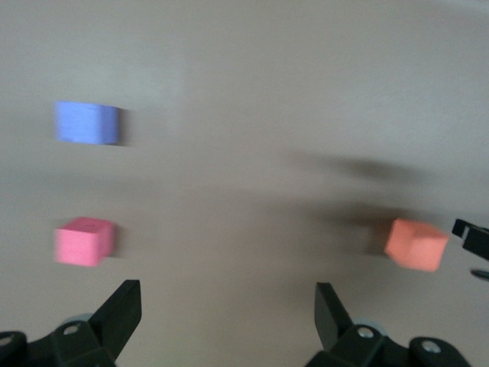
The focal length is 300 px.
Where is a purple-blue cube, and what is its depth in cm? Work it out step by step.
Location: (82, 122)
Endpoints: (85, 143), (88, 103)
Size in pixels = sqrt((88 - 85)**2 + (143 - 103)**2) = 40 px
Real size ~ 5.8 cm
Depth = focal length * real size / size in pixels = 300 * 5.8 / 40 = 43.5 cm
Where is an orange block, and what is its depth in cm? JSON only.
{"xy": [416, 244], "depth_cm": 46.7}
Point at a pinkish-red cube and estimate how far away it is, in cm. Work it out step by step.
Location: (84, 240)
Endpoints: (81, 265), (86, 217)
Size in pixels = sqrt((86 - 81)**2 + (265 - 217)**2) = 48 px
Real size ~ 8.2 cm
Depth = focal length * real size / size in pixels = 300 * 8.2 / 48 = 51.2 cm
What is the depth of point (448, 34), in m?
0.458
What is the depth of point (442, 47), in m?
0.462
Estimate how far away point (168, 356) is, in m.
0.590
